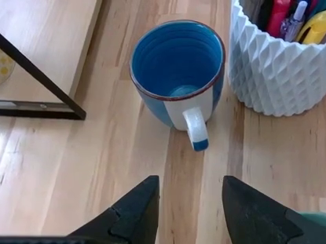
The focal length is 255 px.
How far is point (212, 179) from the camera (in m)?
0.286
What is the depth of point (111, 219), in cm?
6.7
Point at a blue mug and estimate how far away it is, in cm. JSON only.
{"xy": [179, 69], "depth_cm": 28.4}
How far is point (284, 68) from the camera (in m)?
0.212
